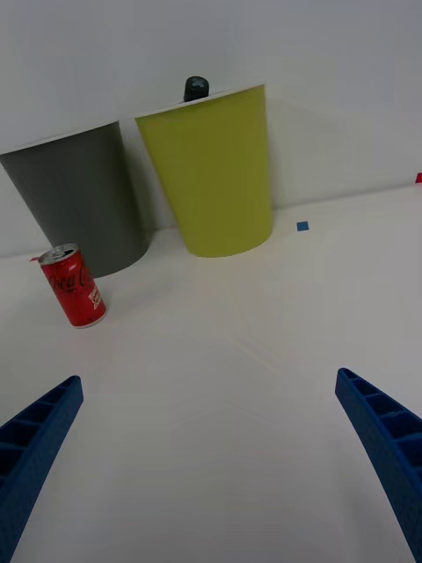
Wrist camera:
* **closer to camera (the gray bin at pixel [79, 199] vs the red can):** The red can.
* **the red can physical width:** 5.2 cm.
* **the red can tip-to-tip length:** 11.1 cm.
